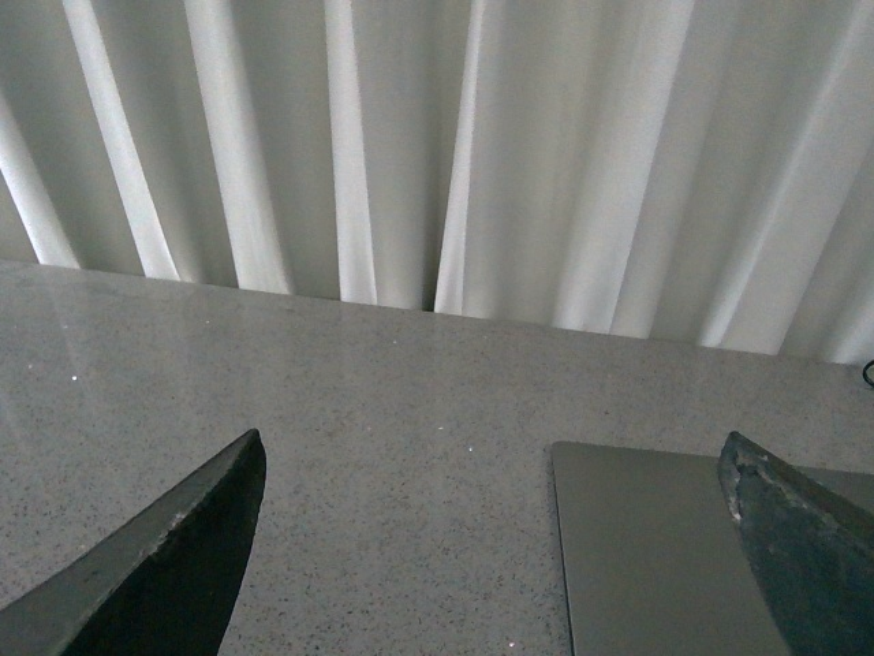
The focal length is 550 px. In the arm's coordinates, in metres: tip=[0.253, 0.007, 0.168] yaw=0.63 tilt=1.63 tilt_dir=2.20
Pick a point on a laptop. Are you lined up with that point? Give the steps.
Laptop: pixel (660, 581)
Spot straight below the gripper: below the image
Offset right in the image ≈ 0.159 m
Offset up in the image ≈ 0.186 m
Image right, in the arm's axes = (cos(yaw), sin(yaw)) = (cos(0.63), sin(0.63)) = (0.808, 0.589)
Image up, in the arm's axes = (-sin(yaw), cos(yaw)) = (-0.589, 0.808)
Move = offset right × image right + offset up × image up = 0.159 × (0.808, 0.589) + 0.186 × (-0.589, 0.808) = (0.019, 0.244) m
New position = tip + move = (0.253, 0.007) + (0.019, 0.244) = (0.272, 0.251) m
Length of the move = √(0.019² + 0.244²) = 0.245 m
Lined up (within 0.02 m)? 0.245 ≥ 0.02, so no
